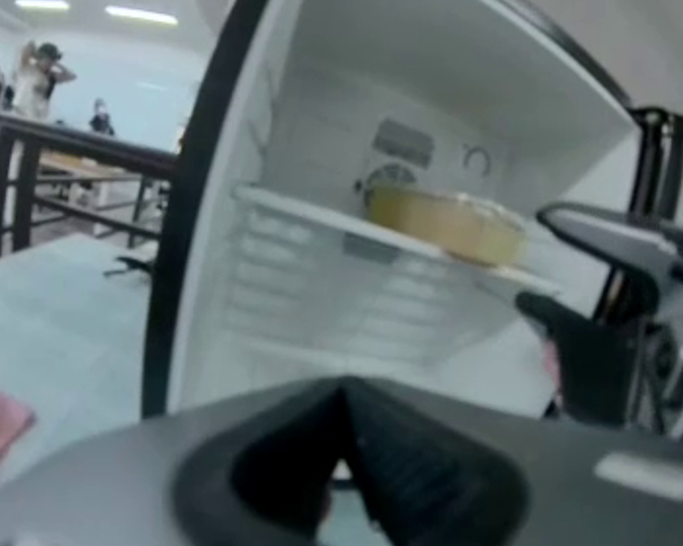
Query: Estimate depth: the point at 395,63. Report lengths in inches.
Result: It's roughly 10.1 inches from the lens.
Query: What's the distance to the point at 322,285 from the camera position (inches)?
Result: The depth is 15.6 inches.
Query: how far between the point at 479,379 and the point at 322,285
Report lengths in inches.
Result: About 9.8 inches, straight-line.
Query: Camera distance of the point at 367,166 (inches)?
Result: It's roughly 14.1 inches from the lens.
